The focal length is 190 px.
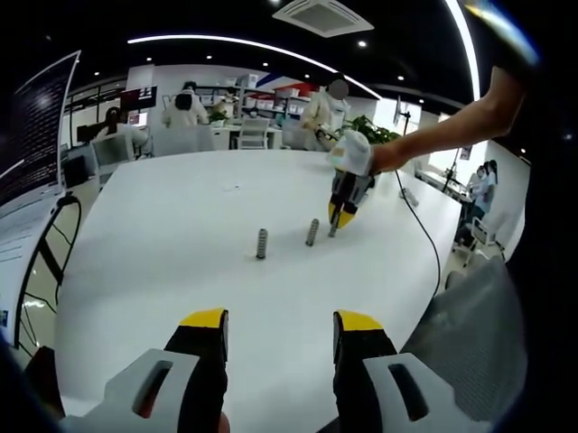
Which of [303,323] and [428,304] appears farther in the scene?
[428,304]

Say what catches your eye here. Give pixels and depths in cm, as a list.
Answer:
- pins (261, 244): 30.8 cm

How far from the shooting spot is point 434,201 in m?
0.953

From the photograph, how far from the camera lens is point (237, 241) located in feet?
1.180

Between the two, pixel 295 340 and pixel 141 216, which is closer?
pixel 295 340

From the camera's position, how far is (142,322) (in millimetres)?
176

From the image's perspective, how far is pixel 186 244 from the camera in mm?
324

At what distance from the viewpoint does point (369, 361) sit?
0.054 m

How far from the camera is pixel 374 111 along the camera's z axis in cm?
481.7

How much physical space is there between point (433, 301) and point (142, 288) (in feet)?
1.704

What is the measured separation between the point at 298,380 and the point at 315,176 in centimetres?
77.9

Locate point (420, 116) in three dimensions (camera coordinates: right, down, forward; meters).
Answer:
(3.955, -3.142, 3.823)

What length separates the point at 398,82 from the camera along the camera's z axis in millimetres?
3276

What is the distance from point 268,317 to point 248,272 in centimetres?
8.7

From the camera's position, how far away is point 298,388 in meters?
0.152

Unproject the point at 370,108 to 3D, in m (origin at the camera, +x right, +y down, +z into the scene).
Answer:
(2.795, -3.758, 4.881)

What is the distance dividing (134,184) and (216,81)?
5322 mm

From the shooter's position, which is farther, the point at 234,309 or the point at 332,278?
the point at 332,278
